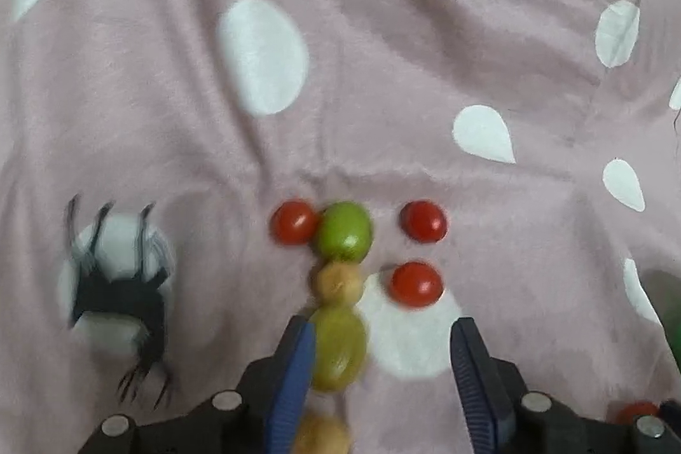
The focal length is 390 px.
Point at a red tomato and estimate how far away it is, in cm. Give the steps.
Pixel: (414, 285)
Opposite edges: (389, 284), (442, 284)
Span in pixels = 442 − 389 = 53 px
True span ≈ 3.0 cm
Depth = focal length × true span / span in pixels = 390 × 3.0 / 53 = 22.1 cm
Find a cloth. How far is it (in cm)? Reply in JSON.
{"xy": [216, 18], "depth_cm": 18.0}
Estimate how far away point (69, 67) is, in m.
0.138
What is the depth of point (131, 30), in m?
0.159
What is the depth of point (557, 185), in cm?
29.4
